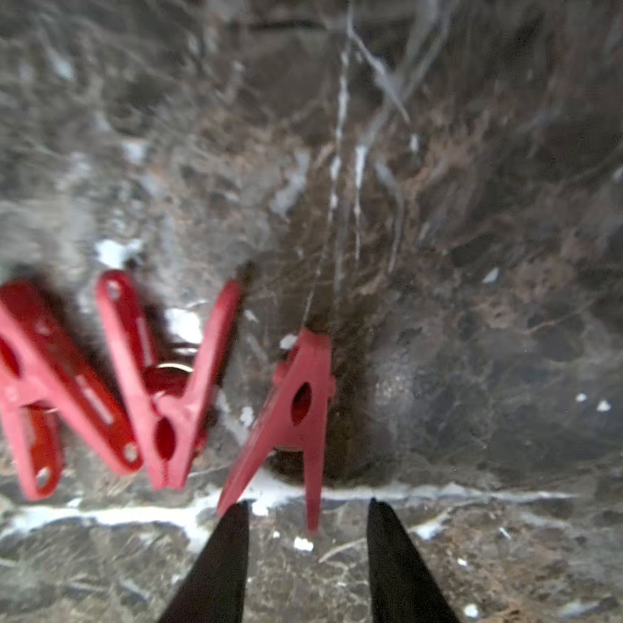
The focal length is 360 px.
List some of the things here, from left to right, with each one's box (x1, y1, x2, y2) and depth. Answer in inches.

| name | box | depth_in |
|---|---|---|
| red plastic clothespin | [96, 270, 241, 489] | 3.6 |
| red plastic clothespin | [217, 329, 336, 531] | 3.7 |

